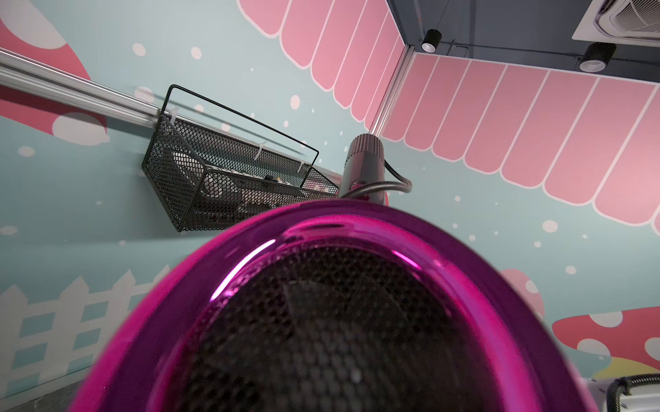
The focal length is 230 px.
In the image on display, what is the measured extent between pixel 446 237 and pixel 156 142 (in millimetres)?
388

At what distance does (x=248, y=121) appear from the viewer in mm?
479

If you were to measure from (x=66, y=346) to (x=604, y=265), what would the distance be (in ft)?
3.641

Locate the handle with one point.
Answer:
(363, 164)

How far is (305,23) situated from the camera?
1.642 ft

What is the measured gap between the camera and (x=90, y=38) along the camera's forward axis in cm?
27.5

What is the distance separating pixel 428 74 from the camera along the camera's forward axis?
816 mm

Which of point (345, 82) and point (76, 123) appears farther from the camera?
point (345, 82)

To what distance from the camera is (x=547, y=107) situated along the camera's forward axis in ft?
2.098

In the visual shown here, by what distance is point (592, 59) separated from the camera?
179.8 cm

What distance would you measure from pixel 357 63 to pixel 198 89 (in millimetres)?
467

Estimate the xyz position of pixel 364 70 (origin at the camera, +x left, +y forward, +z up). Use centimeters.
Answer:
(-9.8, 72.0, 37.8)

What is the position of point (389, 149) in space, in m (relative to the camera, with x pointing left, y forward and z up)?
(-0.213, 0.864, 0.176)

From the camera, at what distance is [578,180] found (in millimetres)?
596

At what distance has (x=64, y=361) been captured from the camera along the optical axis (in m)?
0.375

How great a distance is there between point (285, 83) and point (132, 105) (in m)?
0.297

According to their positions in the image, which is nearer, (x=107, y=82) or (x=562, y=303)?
(x=107, y=82)

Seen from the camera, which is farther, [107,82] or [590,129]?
[590,129]
